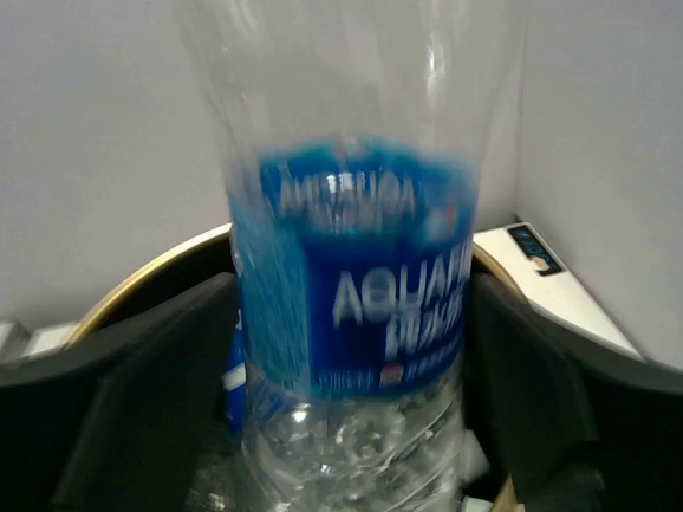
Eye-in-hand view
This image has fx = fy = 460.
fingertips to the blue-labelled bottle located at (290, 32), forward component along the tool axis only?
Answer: 383 mm from the fingertips.
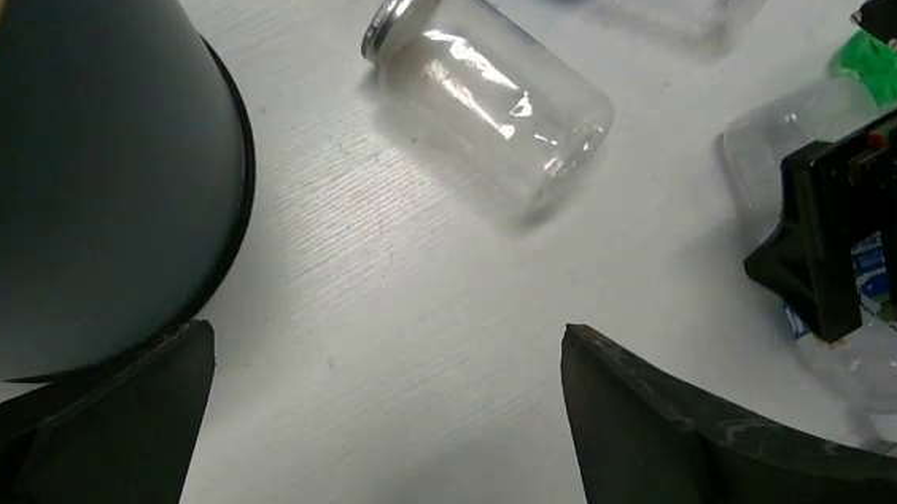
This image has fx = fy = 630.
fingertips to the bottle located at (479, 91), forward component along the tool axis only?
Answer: 200 mm from the fingertips.
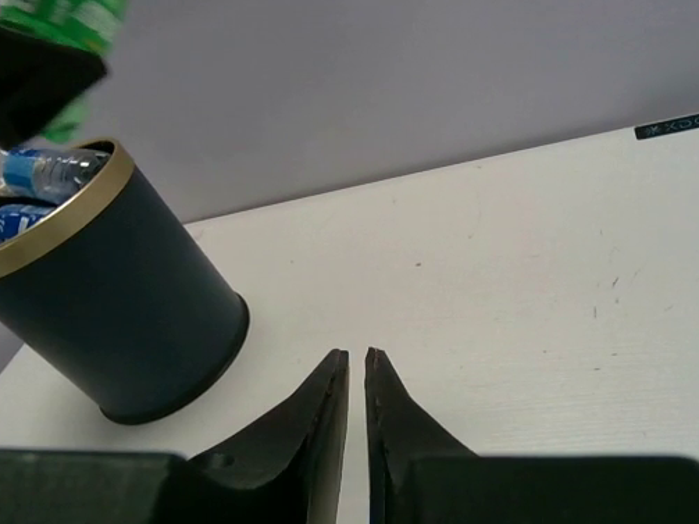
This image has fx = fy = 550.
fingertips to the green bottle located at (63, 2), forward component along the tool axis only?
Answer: 250 mm from the fingertips.
